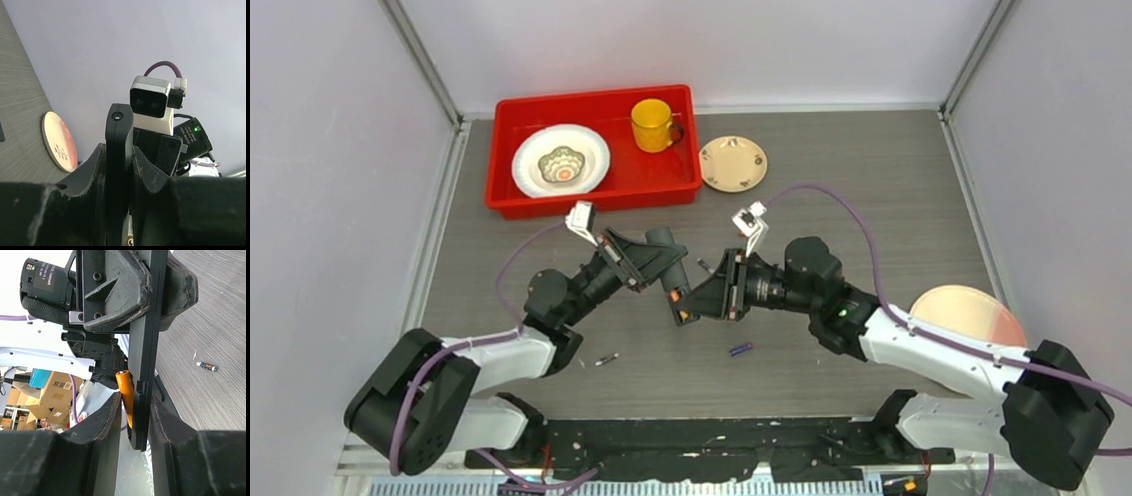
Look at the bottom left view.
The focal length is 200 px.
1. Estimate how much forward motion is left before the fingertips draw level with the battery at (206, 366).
Close to 6.0 in.
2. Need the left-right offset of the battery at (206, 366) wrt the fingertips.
Looks like 4.7 in right.
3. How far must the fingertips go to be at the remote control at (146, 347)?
It measures 2.1 in.
